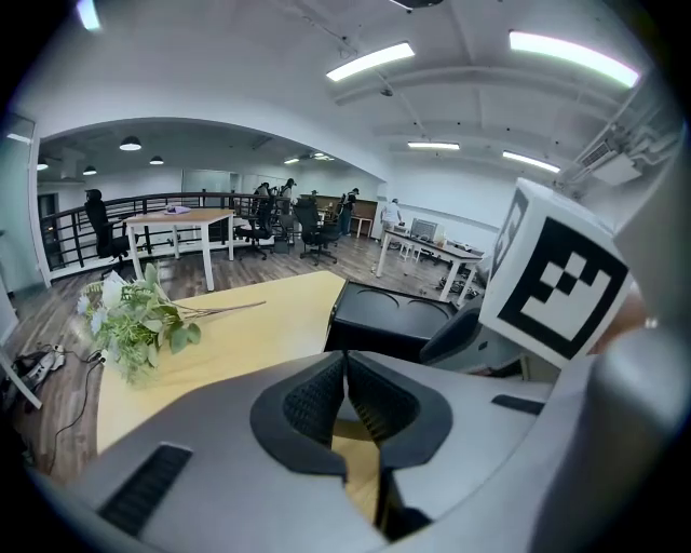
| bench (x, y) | (x=232, y=346) |
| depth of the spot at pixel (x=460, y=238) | 4.0 metres. |
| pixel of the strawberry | Not in the image. |
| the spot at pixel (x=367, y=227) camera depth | 5.7 metres. |
